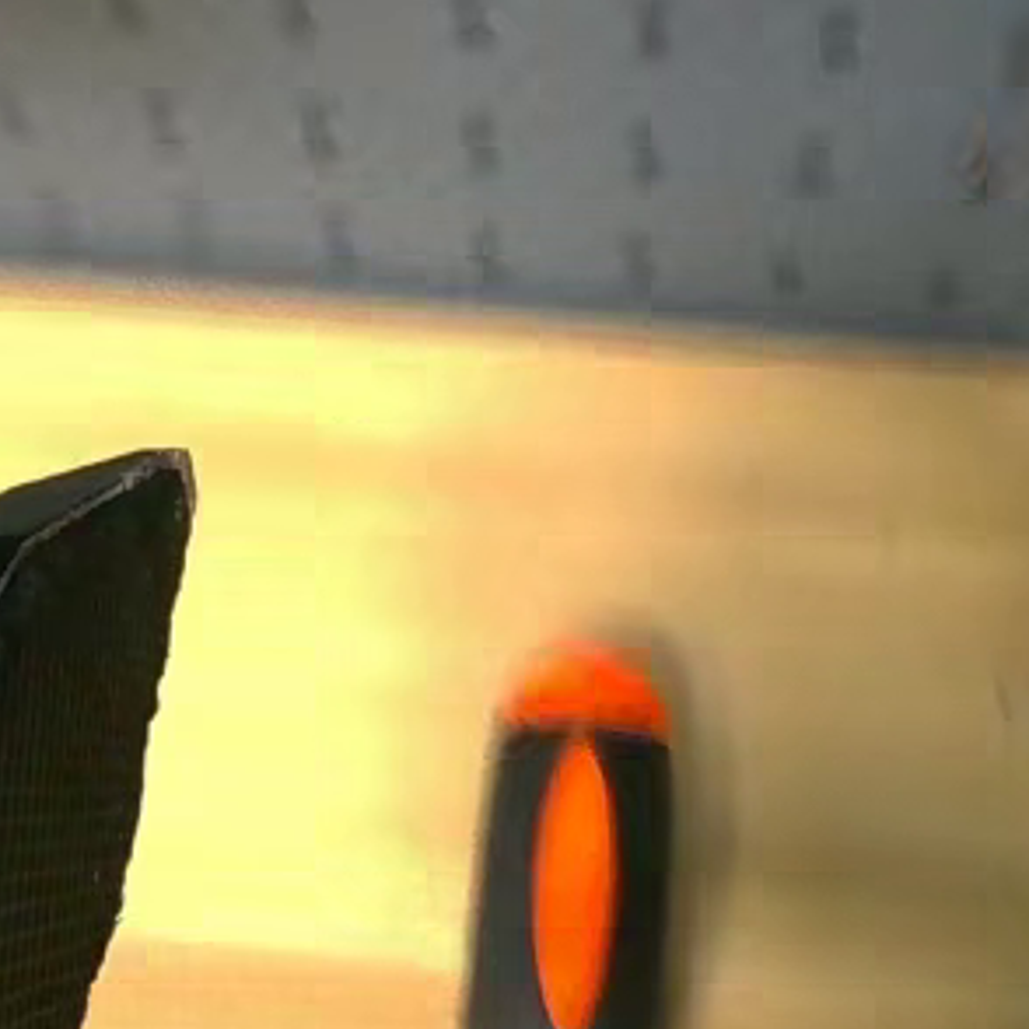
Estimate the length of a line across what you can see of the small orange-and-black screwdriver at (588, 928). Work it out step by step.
Actual span ≈ 2.4 cm
Opposite edges: (473, 925), (665, 931)
Apparent span = sqrt((665 - 473)^2 + (931 - 925)^2) = 192 px
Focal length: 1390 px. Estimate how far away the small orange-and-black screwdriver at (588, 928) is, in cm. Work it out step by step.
Distance from the camera = focal length * actual span / apparent span = 1390 * 2.4 / 192 = 17.4 cm
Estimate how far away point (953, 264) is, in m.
0.232
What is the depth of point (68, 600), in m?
0.079
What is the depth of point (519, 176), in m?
0.228
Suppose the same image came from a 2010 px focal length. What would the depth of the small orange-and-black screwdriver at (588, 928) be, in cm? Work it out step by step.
Distance from the camera = focal length * actual span / apparent span = 2010 * 2.4 / 192 = 25.1 cm
